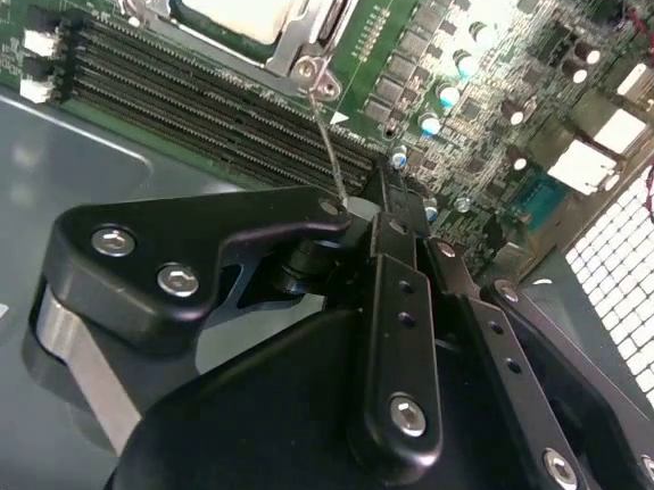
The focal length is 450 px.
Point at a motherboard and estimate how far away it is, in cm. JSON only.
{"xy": [489, 69], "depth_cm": 18.6}
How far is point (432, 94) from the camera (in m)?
0.19
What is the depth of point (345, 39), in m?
0.18
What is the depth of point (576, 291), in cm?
17.8
